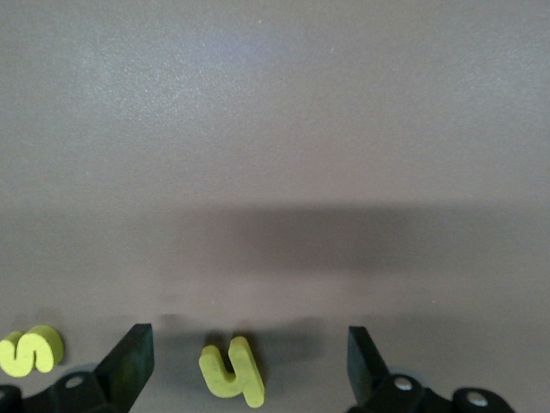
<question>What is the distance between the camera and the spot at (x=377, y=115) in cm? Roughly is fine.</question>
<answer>about 15 centimetres</answer>
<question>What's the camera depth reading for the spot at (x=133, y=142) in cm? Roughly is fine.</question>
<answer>about 16 centimetres</answer>
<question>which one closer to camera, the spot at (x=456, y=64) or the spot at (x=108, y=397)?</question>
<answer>the spot at (x=108, y=397)</answer>
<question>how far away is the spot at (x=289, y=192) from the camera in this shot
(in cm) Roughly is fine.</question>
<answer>about 16 centimetres</answer>
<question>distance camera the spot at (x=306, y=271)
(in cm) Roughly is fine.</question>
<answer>about 16 centimetres</answer>
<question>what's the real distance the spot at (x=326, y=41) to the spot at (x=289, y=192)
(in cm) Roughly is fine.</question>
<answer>about 7 centimetres</answer>
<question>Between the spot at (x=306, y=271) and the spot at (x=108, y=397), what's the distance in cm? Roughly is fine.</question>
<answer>about 9 centimetres</answer>
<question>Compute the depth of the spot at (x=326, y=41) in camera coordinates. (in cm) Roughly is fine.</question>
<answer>about 15 centimetres</answer>
